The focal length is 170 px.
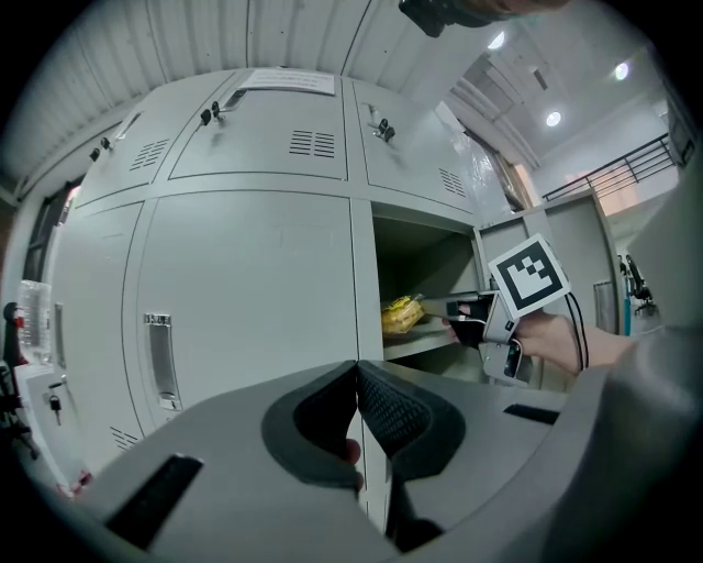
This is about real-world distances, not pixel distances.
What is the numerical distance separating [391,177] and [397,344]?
0.872ft

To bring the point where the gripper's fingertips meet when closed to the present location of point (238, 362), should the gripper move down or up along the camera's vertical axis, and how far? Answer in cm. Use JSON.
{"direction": "down", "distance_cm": 2.6}

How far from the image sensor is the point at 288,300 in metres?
0.16

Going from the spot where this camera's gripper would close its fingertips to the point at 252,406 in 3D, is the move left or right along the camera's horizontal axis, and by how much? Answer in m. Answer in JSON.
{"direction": "left", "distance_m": 0.049}

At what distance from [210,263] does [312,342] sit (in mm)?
135

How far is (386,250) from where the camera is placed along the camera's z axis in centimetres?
48.7

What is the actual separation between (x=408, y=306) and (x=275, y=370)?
19.4 centimetres

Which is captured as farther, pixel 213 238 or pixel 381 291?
pixel 381 291

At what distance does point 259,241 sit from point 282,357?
0.12 m

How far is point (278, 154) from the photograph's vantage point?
18.1cm

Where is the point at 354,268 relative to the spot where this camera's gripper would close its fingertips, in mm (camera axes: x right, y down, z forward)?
(-7, -68, 78)

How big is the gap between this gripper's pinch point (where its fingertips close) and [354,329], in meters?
0.07

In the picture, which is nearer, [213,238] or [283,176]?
[213,238]

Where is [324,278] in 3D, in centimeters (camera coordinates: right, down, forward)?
(-3.0, -0.3, 17.5)

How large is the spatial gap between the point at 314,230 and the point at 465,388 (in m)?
0.19

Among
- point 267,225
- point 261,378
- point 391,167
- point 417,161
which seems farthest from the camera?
point 417,161

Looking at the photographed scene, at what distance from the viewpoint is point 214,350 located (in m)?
0.13

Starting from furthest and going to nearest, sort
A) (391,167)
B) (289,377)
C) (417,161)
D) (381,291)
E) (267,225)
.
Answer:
(381,291), (417,161), (391,167), (267,225), (289,377)

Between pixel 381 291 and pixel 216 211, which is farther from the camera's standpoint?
pixel 381 291

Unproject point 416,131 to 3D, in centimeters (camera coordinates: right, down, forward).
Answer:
(14.8, -34.8, 29.3)

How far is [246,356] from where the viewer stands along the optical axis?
0.453 feet

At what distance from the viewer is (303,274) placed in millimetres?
169

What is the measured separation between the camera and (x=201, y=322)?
128 millimetres

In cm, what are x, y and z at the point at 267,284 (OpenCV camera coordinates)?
(-8.6, 0.3, 15.6)

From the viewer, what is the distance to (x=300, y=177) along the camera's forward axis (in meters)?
0.19

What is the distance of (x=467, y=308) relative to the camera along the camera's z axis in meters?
0.19

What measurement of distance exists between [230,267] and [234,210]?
6.7cm
